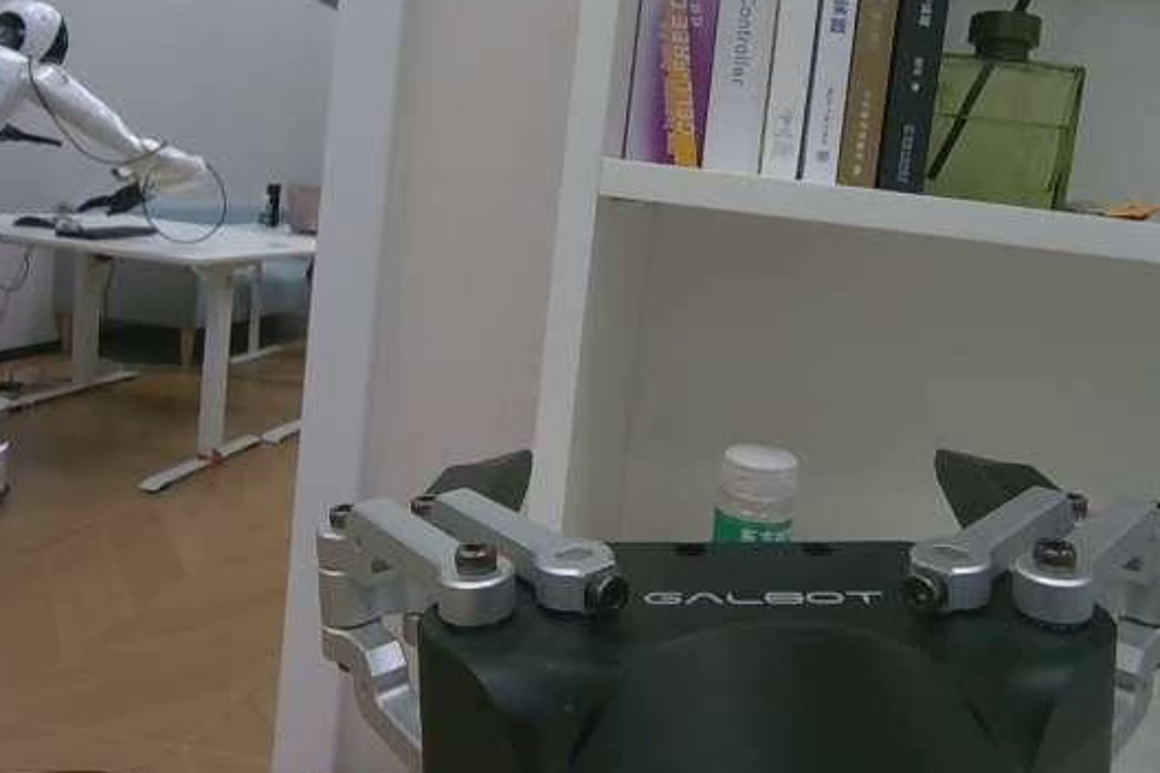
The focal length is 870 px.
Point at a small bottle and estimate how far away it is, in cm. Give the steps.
Pixel: (754, 499)
Endpoints: (719, 491), (793, 499)
Size in pixels = sqrt((793 - 719)^2 + (499 - 491)^2) = 74 px
True size ≈ 3.9 cm
Depth = focal length * true size / size in pixels = 870 * 3.9 / 74 = 45.9 cm
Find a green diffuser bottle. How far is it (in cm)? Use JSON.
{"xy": [1007, 108], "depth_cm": 50.4}
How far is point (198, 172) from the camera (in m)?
2.584
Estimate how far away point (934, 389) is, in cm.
64.7
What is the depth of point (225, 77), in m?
4.487
